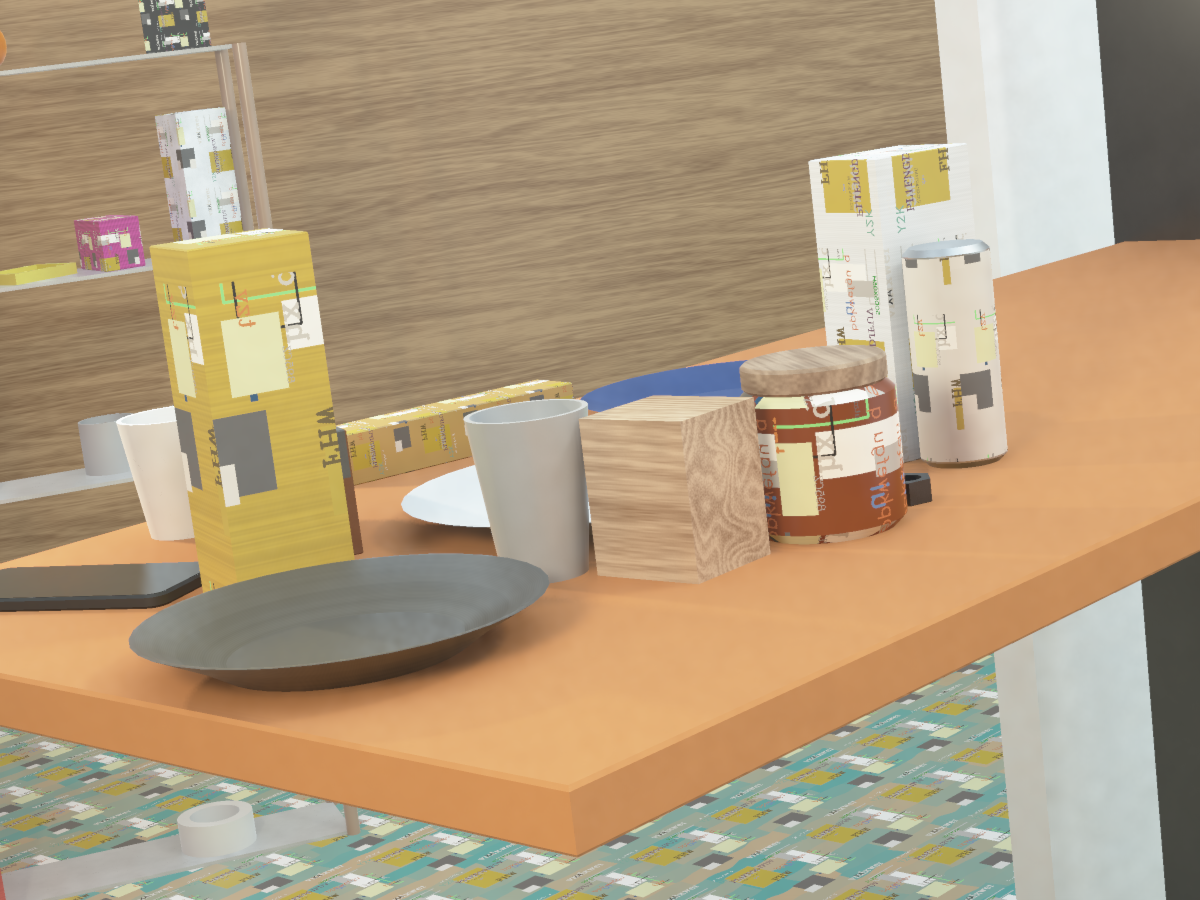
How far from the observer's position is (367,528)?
4.652 feet

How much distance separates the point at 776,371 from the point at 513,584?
0.190 metres

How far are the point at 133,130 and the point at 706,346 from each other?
123.6 cm

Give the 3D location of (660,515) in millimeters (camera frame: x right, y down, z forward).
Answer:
(31, 34, 1185)

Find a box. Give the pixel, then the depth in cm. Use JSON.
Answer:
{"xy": [252, 403], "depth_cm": 120.6}

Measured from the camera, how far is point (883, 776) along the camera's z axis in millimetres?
3427

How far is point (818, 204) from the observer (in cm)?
143.6

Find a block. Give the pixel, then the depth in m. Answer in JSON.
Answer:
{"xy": [675, 488], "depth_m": 1.174}

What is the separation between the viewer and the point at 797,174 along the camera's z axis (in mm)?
4711

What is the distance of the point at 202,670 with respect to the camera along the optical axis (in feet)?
3.417

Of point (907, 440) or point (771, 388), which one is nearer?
point (771, 388)

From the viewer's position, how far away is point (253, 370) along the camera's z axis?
120.5 cm

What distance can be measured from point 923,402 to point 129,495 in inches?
124.76

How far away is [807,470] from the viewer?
4.007 ft

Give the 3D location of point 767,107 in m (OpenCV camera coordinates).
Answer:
(0.343, -0.702, 4.669)

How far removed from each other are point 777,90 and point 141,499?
3368mm

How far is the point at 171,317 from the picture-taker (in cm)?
123.1

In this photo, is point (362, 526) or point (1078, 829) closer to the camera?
point (362, 526)

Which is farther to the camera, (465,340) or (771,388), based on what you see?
(465,340)
